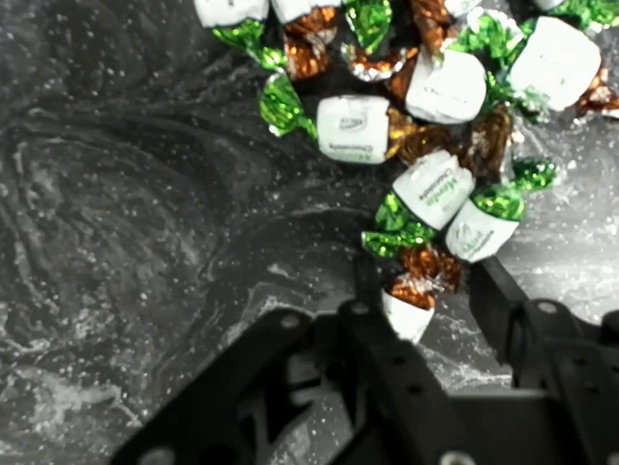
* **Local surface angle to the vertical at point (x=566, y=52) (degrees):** 76 deg
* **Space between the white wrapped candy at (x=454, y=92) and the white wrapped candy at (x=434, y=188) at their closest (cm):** 1 cm
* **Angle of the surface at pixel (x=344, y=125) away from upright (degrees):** 85 deg
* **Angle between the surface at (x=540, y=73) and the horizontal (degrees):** 11 deg
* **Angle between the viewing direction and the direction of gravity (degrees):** 24 deg
